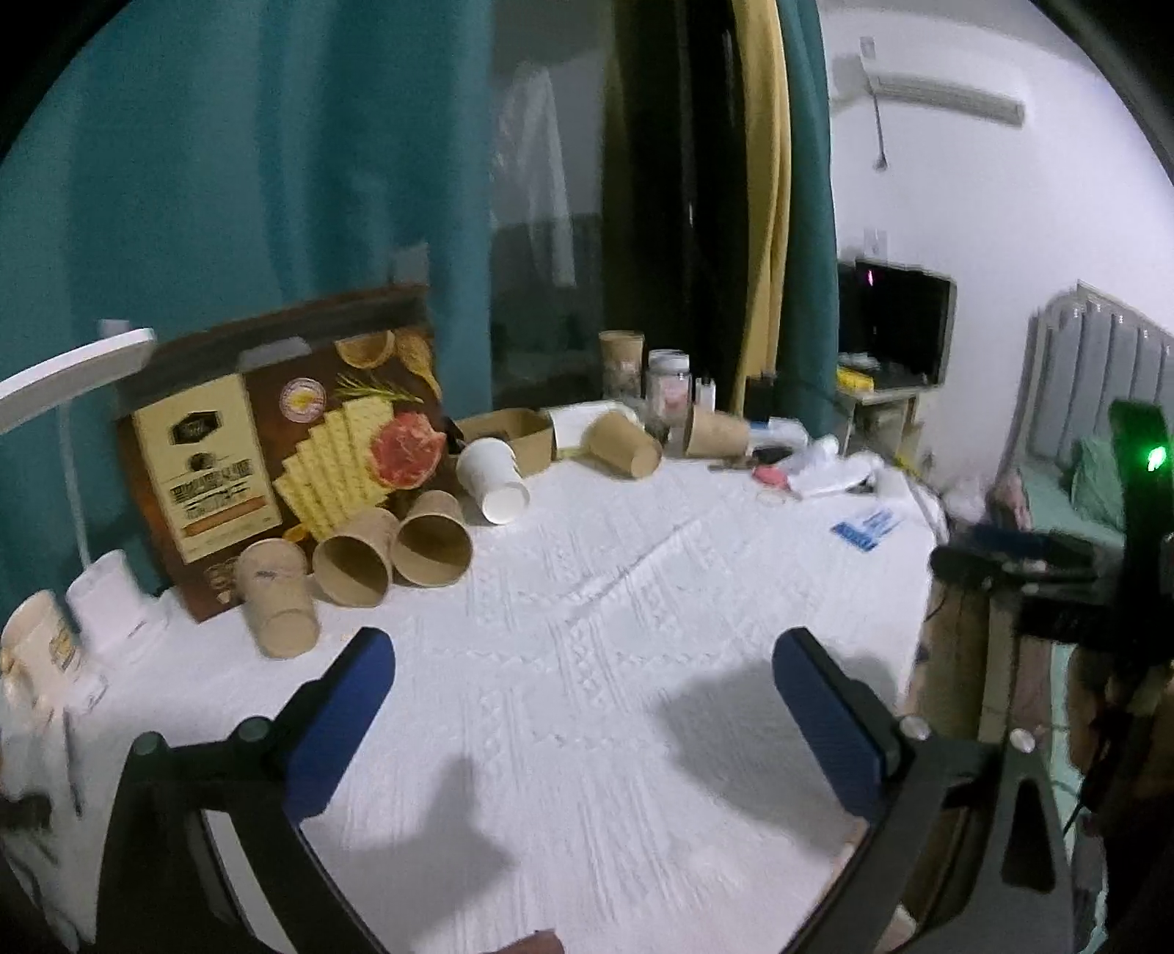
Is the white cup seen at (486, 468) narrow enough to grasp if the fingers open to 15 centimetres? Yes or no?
yes
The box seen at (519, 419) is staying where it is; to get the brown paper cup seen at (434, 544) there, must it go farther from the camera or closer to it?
farther
